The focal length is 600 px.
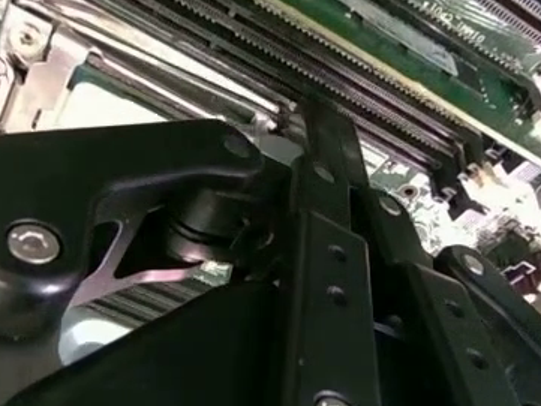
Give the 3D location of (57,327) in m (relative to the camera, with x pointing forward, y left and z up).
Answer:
(0.077, 0.027, -0.016)

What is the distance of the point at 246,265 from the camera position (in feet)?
0.355

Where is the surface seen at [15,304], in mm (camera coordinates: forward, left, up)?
(69, 29, -12)

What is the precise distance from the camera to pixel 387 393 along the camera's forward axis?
0.080m

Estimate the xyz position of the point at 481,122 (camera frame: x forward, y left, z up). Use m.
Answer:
(0.121, -0.043, 0.017)

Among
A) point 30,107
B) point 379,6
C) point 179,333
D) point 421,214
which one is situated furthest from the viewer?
point 421,214

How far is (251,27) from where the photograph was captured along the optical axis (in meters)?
0.141

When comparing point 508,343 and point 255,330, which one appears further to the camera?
point 508,343

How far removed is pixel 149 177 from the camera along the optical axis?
9.4 centimetres

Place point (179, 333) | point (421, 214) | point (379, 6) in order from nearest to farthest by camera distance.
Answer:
point (179, 333) < point (379, 6) < point (421, 214)

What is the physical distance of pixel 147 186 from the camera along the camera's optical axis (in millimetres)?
94

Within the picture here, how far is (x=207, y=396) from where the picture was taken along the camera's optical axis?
2.67 inches

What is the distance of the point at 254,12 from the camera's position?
0.139m

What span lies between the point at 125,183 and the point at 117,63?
0.071 metres

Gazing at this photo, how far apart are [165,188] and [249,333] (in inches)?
1.22

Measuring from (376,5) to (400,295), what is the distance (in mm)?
67

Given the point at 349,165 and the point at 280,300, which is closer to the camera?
the point at 280,300

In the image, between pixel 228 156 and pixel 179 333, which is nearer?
pixel 179 333

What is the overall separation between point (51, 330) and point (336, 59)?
0.324 feet

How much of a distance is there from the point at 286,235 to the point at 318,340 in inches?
1.01

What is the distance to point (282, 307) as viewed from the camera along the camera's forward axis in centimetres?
8.0

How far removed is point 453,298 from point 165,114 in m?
0.093

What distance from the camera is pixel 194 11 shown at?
0.468ft
